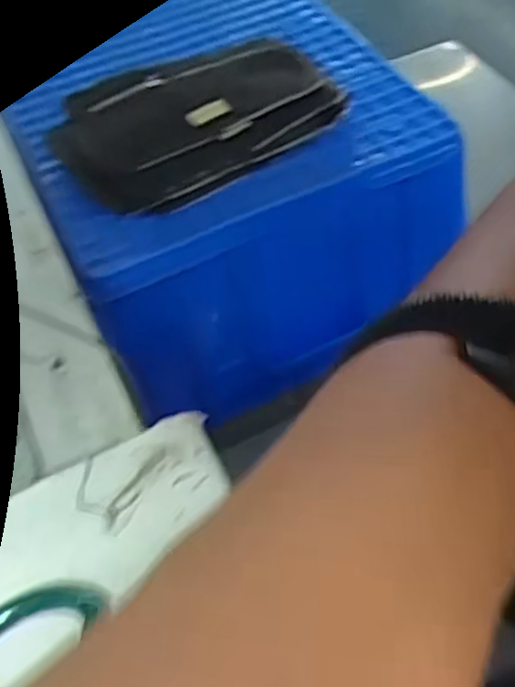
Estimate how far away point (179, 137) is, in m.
0.529
